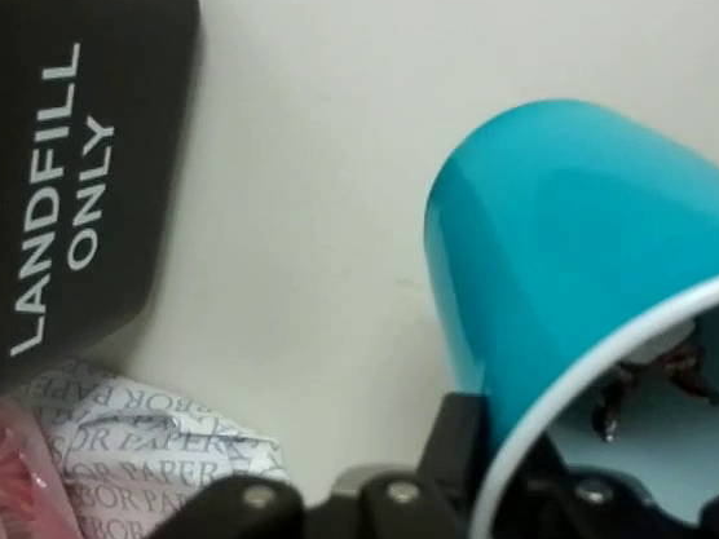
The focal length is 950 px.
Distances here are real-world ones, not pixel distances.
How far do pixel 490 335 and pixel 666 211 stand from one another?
3.4cm

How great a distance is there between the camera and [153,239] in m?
0.419

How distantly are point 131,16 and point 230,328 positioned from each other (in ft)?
0.495

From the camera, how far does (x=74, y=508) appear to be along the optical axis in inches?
18.16

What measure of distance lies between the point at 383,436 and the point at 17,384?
16.0cm

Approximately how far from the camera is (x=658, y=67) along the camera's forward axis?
352 mm

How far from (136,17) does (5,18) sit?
8.0 centimetres

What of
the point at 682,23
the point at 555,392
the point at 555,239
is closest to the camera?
the point at 555,392

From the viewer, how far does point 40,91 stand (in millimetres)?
307

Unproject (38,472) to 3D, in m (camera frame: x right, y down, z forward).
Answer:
(-0.142, 0.090, 0.405)

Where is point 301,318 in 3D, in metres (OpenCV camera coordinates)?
(-0.026, 0.022, 0.424)

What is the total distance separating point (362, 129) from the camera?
39.4 centimetres

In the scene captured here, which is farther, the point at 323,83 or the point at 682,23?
the point at 323,83

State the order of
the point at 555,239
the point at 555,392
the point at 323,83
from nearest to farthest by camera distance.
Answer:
the point at 555,392, the point at 555,239, the point at 323,83

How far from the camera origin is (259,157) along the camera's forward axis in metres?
0.414

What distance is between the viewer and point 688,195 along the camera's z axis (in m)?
0.157

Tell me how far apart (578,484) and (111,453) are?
33.7cm

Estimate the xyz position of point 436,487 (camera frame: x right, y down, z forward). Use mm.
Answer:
(10, 30, 127)

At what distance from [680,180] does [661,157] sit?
0.016 m

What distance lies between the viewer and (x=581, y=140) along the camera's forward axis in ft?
0.629

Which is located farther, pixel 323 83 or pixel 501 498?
pixel 323 83

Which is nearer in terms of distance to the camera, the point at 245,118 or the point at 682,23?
the point at 682,23

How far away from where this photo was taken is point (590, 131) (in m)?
0.196
